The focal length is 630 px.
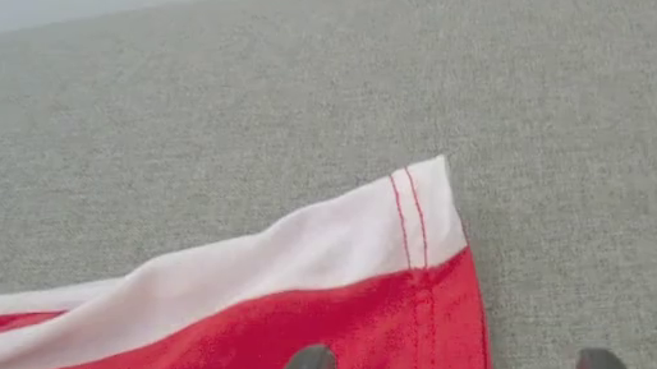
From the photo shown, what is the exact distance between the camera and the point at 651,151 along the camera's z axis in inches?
7.91

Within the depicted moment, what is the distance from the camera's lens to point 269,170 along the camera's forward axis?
0.242 m

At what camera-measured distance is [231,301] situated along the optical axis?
0.560ft

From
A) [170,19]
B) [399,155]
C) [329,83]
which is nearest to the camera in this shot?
[399,155]

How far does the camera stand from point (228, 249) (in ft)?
0.581

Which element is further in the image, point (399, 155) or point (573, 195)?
point (399, 155)

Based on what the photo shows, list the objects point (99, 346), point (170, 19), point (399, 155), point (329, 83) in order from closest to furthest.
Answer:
point (99, 346) < point (399, 155) < point (329, 83) < point (170, 19)

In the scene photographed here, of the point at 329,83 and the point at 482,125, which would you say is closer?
the point at 482,125

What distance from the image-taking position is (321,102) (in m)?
0.269

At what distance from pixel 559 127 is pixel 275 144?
0.106 meters

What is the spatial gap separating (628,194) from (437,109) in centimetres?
8.3

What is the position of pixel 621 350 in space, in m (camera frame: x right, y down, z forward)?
(0.076, 0.043, 0.150)

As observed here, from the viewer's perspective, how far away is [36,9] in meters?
0.607

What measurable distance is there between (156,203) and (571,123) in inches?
5.96

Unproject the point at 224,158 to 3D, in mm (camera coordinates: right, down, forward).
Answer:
(-38, -9, 254)

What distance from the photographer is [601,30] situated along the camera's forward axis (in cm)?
26.3

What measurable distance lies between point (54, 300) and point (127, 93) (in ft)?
0.458

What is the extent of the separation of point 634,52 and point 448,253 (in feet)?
0.461

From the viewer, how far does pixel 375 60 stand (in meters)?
0.286

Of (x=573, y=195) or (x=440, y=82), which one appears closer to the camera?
(x=573, y=195)

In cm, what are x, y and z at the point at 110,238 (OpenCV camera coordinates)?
(-7.4, 2.0, 23.5)

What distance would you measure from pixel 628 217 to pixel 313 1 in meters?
0.222

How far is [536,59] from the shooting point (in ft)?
0.842
